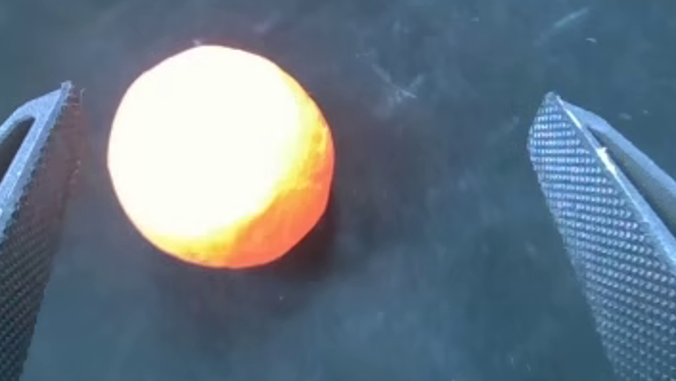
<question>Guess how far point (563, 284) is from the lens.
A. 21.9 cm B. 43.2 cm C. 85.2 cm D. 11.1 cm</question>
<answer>A. 21.9 cm</answer>
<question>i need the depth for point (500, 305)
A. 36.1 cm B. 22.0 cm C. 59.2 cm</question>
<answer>B. 22.0 cm</answer>
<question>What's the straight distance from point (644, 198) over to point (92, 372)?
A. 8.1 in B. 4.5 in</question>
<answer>A. 8.1 in</answer>
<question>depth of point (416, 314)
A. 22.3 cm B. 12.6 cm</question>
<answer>A. 22.3 cm</answer>
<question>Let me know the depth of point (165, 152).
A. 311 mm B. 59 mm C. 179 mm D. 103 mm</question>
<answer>C. 179 mm</answer>
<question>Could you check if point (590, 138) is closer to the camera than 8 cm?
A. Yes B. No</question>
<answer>B. No</answer>
